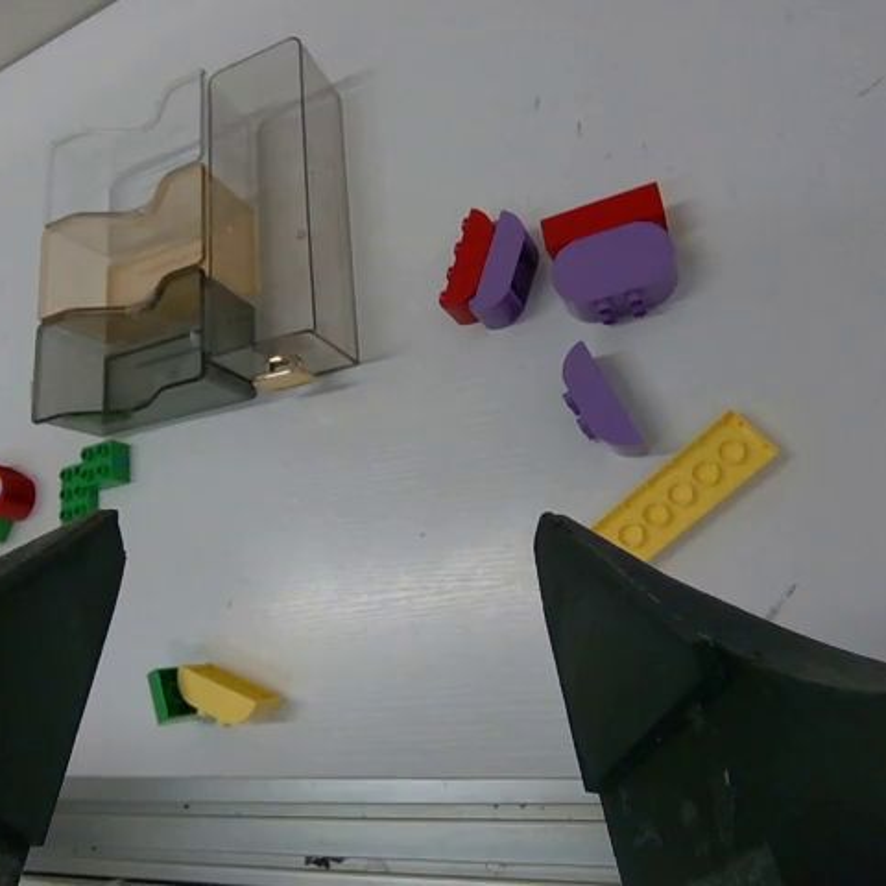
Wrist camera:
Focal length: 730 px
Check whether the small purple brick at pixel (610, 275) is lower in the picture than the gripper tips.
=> No.
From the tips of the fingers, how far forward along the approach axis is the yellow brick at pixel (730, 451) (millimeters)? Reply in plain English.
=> The fingertips would draw level with the yellow brick at pixel (730, 451) after a forward move of 147 mm.
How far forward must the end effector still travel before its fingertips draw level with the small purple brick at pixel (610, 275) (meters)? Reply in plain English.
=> Ignoring sideways offset, the small purple brick at pixel (610, 275) is ahead of the fingertips along the tool axis by 0.232 m.
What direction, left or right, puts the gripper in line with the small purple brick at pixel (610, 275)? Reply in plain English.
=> From the hand's current position, the small purple brick at pixel (610, 275) is to the right.
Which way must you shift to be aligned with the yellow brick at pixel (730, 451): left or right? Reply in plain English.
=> From the hand's current position, the yellow brick at pixel (730, 451) is to the right.
